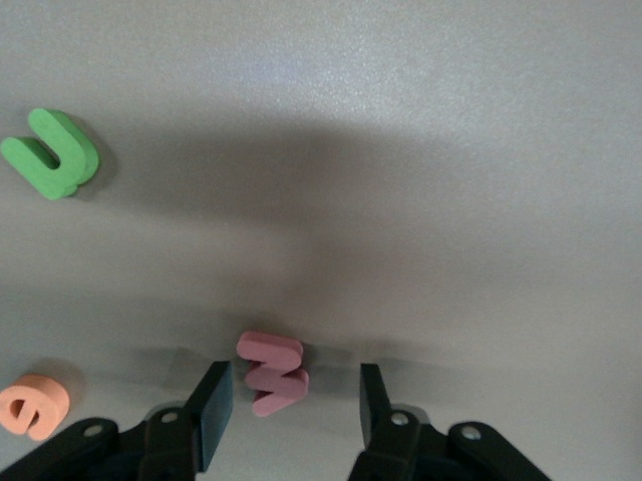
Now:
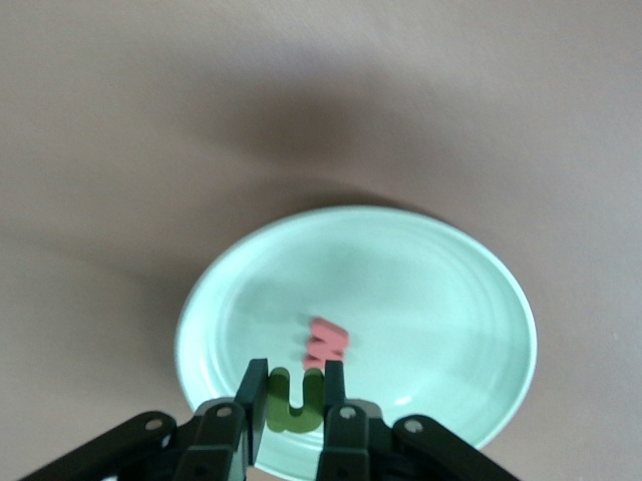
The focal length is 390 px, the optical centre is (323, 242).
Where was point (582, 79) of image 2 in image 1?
out of view
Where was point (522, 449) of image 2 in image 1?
out of view
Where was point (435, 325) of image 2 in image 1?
out of view
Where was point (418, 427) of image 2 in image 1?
on the gripper
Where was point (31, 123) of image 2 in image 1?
[582, 169]
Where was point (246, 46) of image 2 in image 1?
out of view
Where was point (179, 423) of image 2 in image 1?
on the gripper
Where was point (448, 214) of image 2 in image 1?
out of view
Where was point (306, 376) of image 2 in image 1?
moved
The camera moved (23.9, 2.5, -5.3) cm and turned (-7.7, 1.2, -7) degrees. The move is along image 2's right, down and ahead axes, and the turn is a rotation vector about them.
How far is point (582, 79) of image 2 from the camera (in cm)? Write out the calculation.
In image 1: out of view, so can't triangulate
Estimated depth ≈ 17.8 cm
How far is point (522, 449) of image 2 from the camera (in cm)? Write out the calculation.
In image 1: out of view, so can't triangulate
Estimated depth ≈ 27.7 cm
